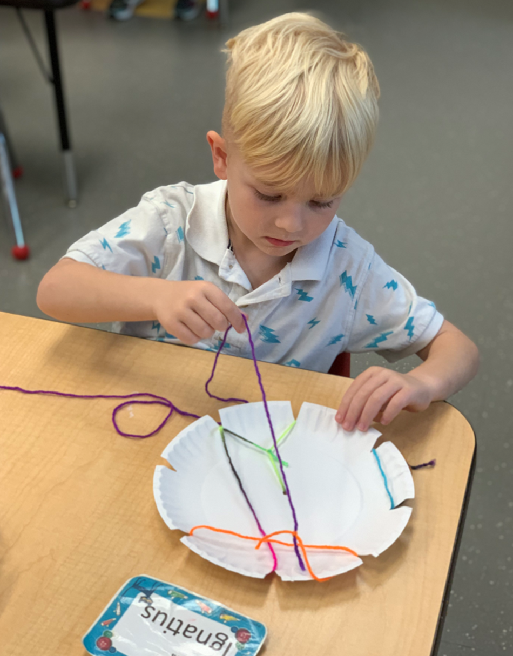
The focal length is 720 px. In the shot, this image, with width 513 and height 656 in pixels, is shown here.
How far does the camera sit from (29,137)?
8.10 feet

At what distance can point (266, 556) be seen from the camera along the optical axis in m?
0.63

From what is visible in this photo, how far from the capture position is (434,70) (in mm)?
3006

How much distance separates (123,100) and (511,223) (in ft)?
4.80

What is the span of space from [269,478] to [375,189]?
5.78 feet

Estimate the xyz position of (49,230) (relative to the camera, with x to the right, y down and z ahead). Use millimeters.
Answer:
(-597, -281, 2098)

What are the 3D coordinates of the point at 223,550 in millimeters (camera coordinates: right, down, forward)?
(-28, 194, 627)

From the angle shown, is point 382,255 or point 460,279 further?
point 460,279

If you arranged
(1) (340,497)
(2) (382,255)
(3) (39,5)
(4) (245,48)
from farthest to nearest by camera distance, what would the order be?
(3) (39,5), (2) (382,255), (4) (245,48), (1) (340,497)

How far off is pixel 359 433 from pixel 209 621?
255mm

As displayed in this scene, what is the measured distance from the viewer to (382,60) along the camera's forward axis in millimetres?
3042

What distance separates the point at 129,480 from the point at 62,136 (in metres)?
1.62

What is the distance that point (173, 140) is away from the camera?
2515 mm

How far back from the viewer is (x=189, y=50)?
305 centimetres

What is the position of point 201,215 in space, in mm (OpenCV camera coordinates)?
(-72, -147, 948)

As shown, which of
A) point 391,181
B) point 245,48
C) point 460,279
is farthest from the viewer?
point 391,181

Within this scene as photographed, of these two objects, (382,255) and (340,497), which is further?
(382,255)

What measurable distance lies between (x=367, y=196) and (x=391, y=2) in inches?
67.8

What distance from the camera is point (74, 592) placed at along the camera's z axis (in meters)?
0.59

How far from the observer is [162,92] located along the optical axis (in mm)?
2782

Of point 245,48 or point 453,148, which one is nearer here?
point 245,48

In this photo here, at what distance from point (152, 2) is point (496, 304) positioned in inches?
92.1

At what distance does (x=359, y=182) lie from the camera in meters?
2.31
